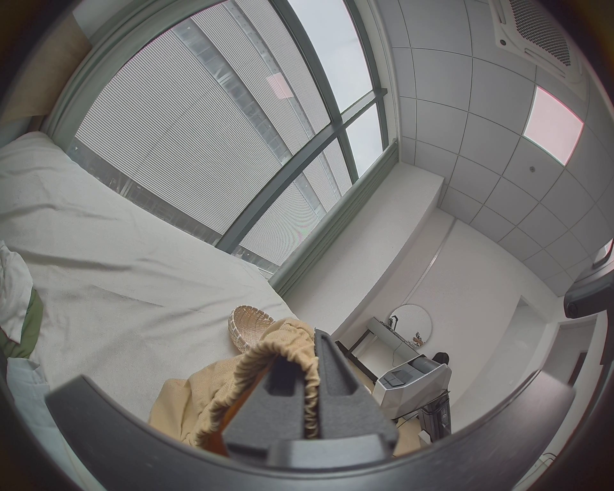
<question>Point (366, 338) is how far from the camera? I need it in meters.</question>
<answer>Somewhere near 2.164 m.</answer>
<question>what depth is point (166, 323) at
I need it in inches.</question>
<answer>Depth: 14.3 in.</answer>
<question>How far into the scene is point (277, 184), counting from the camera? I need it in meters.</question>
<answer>The camera is 1.354 m from point (277, 184).</answer>
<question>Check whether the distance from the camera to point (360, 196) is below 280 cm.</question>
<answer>yes</answer>
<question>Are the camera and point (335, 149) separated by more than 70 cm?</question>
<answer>yes</answer>
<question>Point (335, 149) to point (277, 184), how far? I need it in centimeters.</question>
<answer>Roughly 76.9 cm.</answer>
